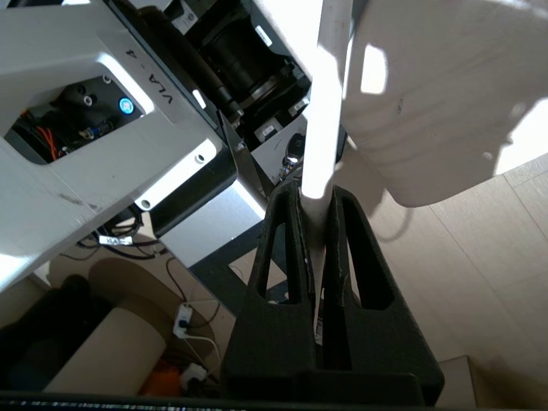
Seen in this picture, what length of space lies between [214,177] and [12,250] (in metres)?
0.235

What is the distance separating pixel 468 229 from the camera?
1.074m

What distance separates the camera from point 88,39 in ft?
1.028

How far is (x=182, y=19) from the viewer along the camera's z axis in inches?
30.14

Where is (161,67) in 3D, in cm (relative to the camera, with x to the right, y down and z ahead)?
(-11.5, -14.1, 37.8)

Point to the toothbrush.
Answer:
(322, 114)

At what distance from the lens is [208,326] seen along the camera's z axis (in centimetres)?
163.3

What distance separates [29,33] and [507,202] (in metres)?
1.103

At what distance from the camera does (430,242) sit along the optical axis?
1.135 m

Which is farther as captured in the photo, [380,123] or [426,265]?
[426,265]

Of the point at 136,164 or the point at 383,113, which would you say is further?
the point at 136,164

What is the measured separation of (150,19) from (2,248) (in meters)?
0.327

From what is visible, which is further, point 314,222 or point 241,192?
point 241,192

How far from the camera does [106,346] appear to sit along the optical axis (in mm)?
1409

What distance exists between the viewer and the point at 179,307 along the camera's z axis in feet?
5.211

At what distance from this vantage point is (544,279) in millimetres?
1076

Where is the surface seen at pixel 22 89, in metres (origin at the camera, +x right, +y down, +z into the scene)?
(-0.180, -0.083, 0.266)

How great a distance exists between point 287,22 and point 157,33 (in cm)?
25.1
